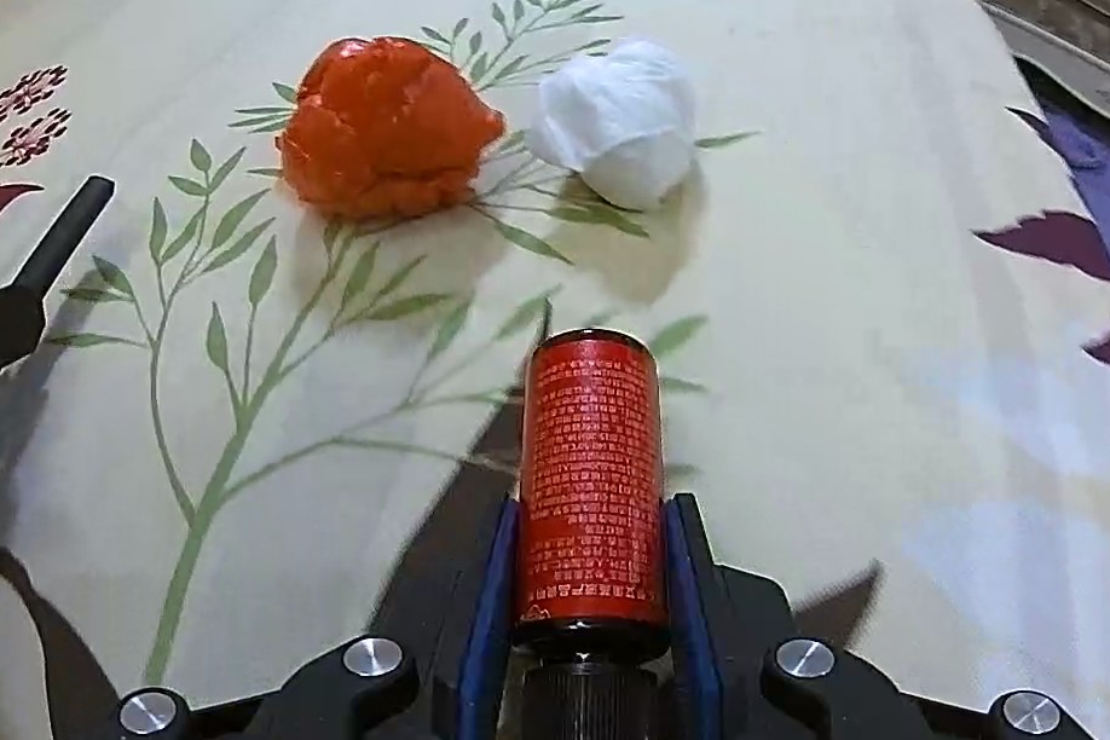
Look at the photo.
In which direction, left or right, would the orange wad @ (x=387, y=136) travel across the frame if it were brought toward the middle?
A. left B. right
B
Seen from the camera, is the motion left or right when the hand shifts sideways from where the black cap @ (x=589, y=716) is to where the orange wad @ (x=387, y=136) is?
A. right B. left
B
